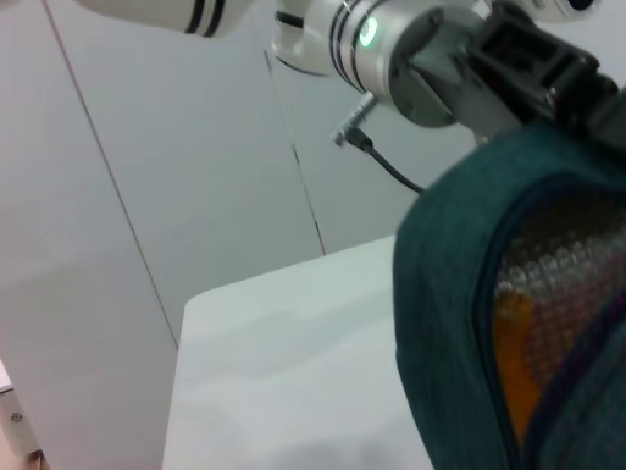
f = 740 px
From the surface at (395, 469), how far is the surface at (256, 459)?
Roughly 0.10 meters.
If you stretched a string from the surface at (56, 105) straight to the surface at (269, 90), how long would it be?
0.42 meters
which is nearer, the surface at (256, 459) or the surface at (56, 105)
It's the surface at (256, 459).
